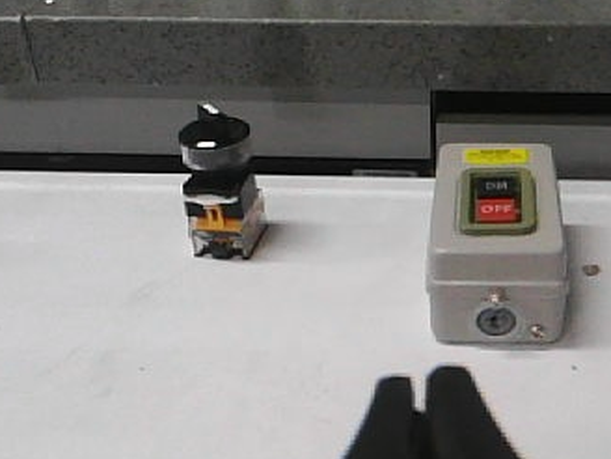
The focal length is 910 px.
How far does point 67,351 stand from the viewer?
16.56 inches

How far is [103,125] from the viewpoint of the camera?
0.561m

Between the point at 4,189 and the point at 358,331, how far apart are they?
0.254 meters

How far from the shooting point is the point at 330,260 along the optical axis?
1.519ft

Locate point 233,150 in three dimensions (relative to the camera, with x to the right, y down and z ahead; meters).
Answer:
(-0.034, -0.038, 0.442)

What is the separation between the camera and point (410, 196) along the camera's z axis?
0.511m

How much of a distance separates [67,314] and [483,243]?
0.198 m

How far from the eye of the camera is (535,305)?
37.4cm

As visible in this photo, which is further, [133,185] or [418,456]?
[133,185]

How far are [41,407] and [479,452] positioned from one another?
0.328 meters

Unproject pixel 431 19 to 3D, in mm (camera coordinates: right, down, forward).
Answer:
(66, -111, 476)

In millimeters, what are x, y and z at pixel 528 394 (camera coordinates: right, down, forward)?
(89, 66, 365)

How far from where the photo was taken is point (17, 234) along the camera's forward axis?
512 mm

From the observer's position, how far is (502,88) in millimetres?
479

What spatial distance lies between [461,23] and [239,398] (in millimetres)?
223

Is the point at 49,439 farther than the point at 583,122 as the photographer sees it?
No

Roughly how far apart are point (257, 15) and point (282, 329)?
181 mm

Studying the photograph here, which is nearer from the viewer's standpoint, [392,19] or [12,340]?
[12,340]

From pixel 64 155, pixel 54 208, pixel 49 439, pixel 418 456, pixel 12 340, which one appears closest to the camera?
pixel 418 456

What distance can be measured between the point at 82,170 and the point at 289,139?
13.1 cm

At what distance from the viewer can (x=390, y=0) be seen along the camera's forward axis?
0.510 meters

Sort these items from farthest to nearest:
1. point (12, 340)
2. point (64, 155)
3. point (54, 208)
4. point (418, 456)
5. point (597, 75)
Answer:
1. point (64, 155)
2. point (54, 208)
3. point (597, 75)
4. point (12, 340)
5. point (418, 456)

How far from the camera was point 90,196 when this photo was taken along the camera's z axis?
543 mm
